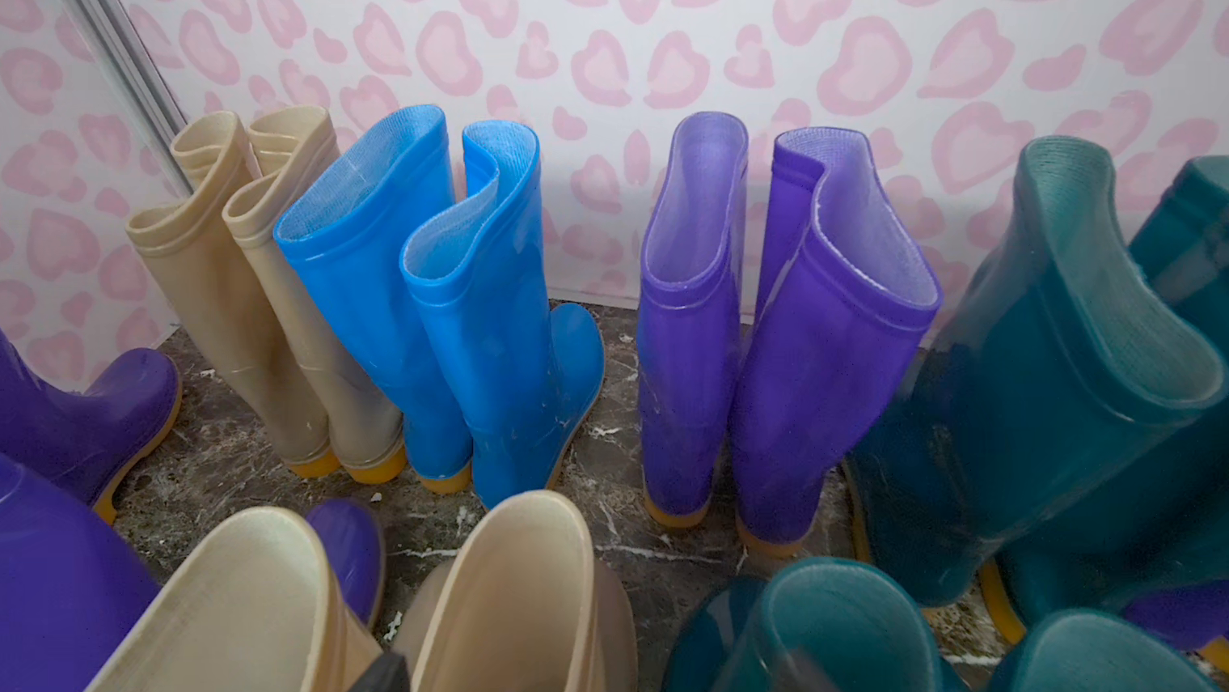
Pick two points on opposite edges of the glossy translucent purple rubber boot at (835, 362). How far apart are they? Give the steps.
Real size ≈ 25.0 cm
Edge pixels: (808, 531), (870, 151)
Size in the image = √((870 - 808)² + (531 - 151)²) = 385 px
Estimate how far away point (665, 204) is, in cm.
28.7
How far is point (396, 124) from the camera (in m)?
0.378
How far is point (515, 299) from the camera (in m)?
0.347
